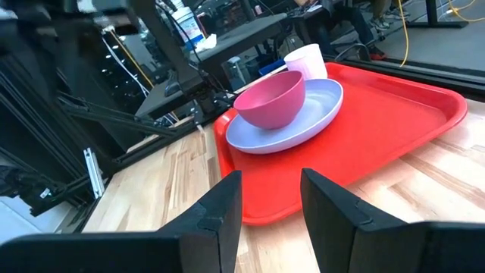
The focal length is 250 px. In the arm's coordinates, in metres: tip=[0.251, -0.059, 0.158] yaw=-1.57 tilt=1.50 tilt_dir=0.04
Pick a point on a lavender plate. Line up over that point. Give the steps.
Lavender plate: pixel (292, 120)
Where the gripper would land: below the image
Offset right in the image: about 0.015 m
Offset up in the image: about 0.353 m
Image right, in the arm's axes = (cos(yaw), sin(yaw)) = (cos(-1.57), sin(-1.57)) = (0.001, -1.000)
Image up, in the arm's axes = (-sin(yaw), cos(yaw)) = (1.000, 0.001)
Move = offset right * image right + offset up * image up = 0.015 * (0.001, -1.000) + 0.353 * (1.000, 0.001) = (0.353, -0.015) m
New position = tip + move = (0.251, -0.059) + (0.353, -0.015) = (0.604, -0.074) m
Distance to move = sqrt(0.353^2 + (-0.015)^2) = 0.353 m
Lined up before the move (within 0.02 m)? 0.353 >= 0.02, so no
